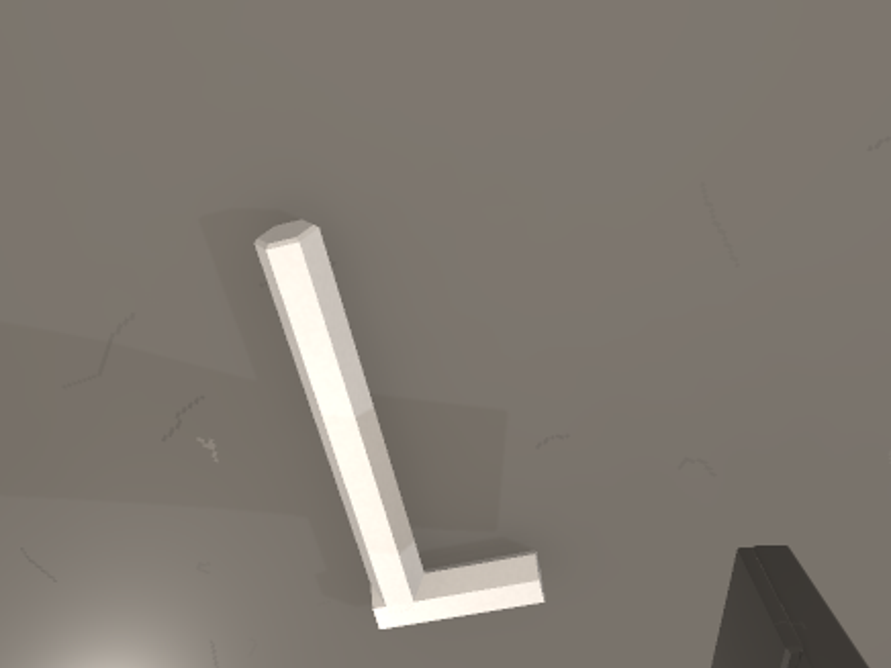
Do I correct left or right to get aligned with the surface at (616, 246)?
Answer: right
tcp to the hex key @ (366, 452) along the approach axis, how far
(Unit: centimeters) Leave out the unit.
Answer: 2.2
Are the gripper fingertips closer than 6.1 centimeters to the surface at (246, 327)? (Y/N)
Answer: Y
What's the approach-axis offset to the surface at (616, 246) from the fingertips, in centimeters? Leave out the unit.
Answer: 2.8
